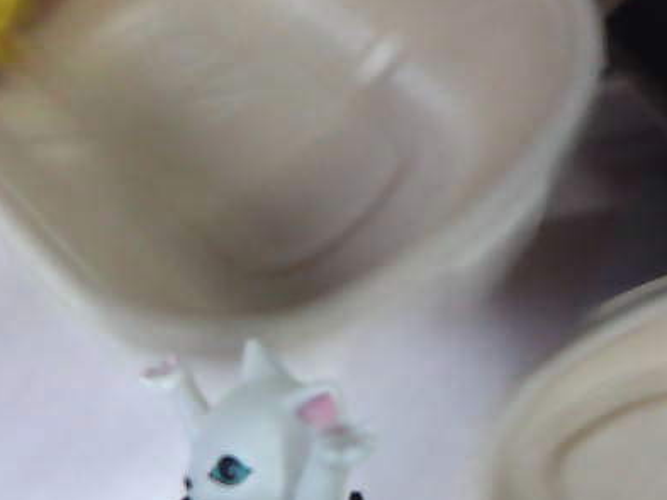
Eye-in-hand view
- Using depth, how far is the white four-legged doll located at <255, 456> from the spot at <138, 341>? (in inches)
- approx. 4.8 in
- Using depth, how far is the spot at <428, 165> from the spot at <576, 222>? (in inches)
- approx. 1.7 in
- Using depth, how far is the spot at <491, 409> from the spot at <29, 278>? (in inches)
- approx. 5.0 in
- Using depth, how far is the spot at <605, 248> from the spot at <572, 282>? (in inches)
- approx. 0.5 in
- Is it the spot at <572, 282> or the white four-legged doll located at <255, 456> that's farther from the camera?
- the spot at <572, 282>
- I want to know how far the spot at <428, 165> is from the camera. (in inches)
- approx. 8.3 in
